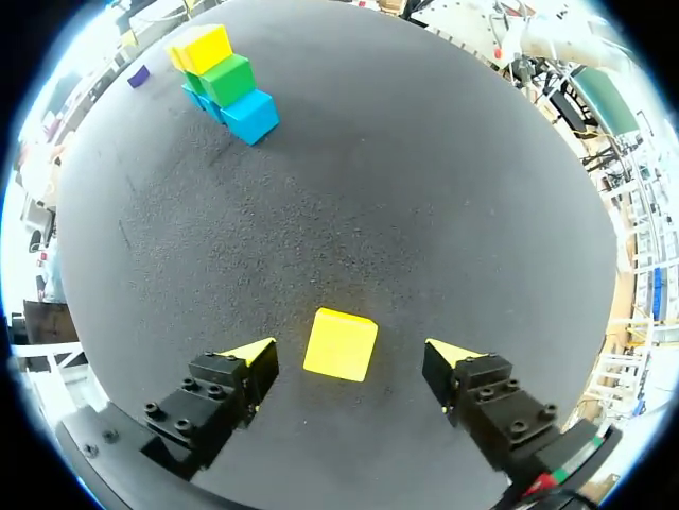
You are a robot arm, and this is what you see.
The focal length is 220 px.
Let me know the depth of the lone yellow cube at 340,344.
105 millimeters
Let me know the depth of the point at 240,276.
134 millimeters
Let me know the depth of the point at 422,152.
156 millimeters
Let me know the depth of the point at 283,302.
134 millimeters
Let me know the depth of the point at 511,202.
158 millimeters
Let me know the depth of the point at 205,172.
142 millimeters
